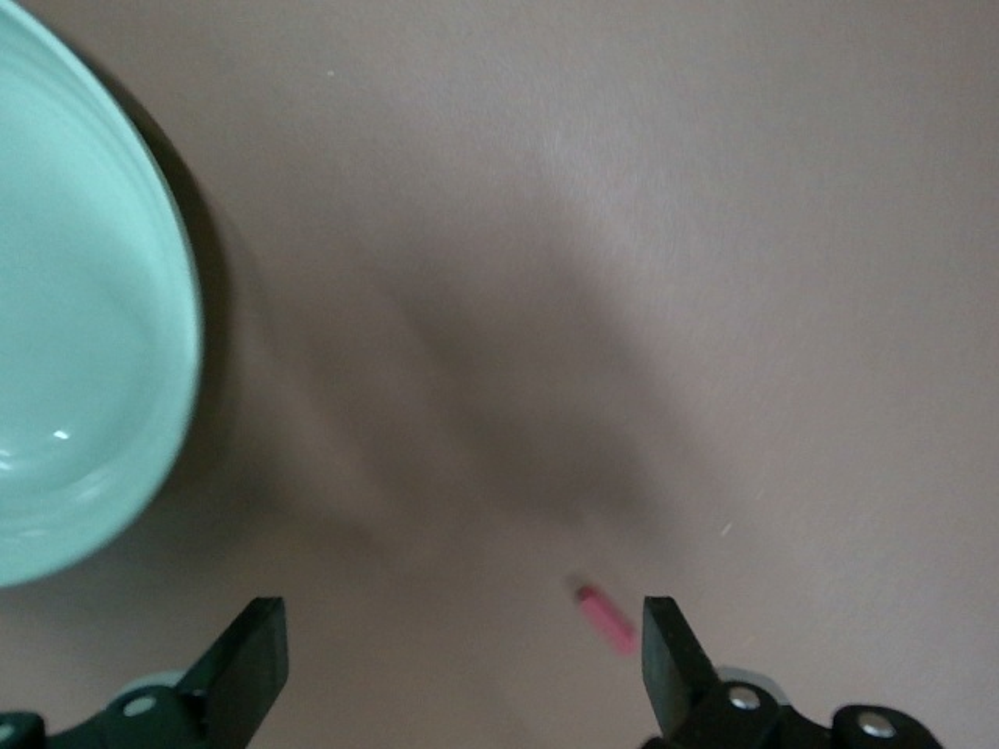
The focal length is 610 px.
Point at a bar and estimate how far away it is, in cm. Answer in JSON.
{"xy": [604, 610], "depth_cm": 22.3}
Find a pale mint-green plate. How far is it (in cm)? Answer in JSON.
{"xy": [78, 312], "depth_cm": 20.1}
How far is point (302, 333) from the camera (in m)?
0.204
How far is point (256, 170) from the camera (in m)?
0.192
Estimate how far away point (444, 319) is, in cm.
20.0
